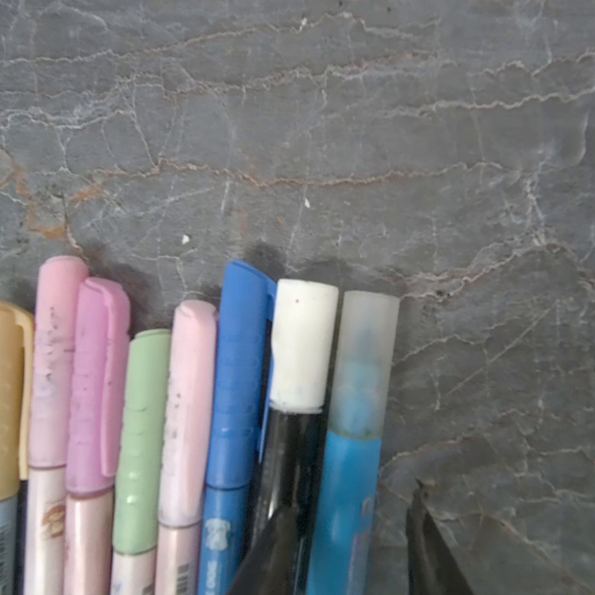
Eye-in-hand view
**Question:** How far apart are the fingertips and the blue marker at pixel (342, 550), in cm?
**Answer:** 0.6 cm

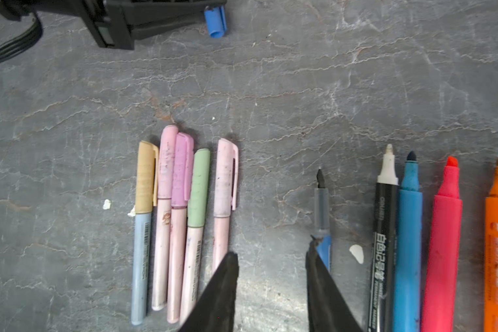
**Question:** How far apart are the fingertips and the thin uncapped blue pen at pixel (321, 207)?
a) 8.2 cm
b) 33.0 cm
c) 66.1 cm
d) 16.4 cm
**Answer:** a

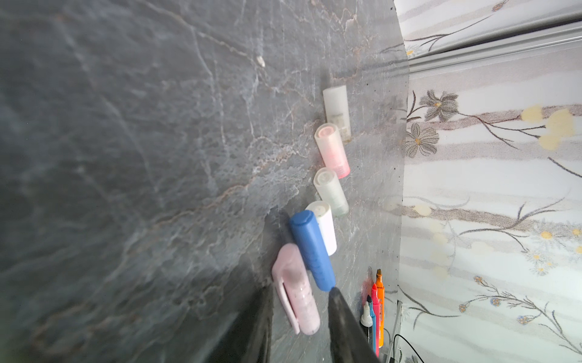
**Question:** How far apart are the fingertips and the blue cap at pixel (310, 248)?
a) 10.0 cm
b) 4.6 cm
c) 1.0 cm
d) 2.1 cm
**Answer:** d

